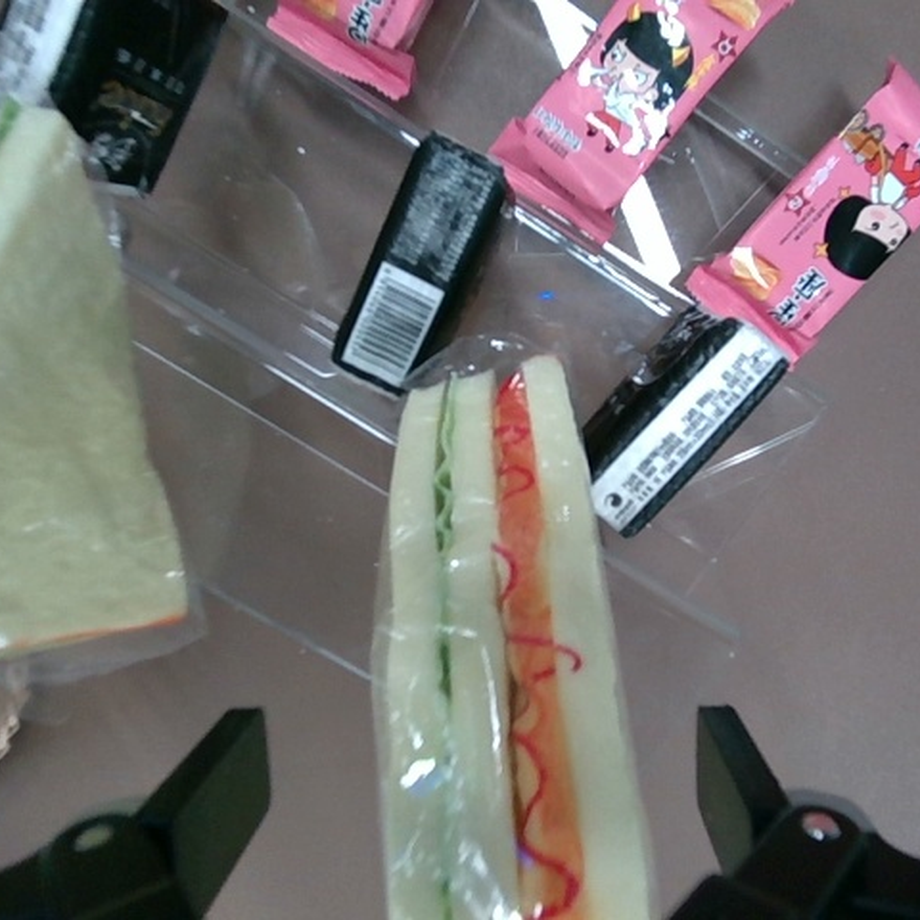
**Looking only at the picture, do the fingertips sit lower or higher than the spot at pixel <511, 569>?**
Lower

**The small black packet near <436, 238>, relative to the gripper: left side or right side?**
Left

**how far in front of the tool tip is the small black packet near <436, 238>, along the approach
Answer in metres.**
0.071 m

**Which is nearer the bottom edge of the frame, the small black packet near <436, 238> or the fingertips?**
The fingertips

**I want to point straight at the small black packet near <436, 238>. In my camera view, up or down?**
Up

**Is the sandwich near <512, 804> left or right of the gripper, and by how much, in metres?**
0.005 m to the right

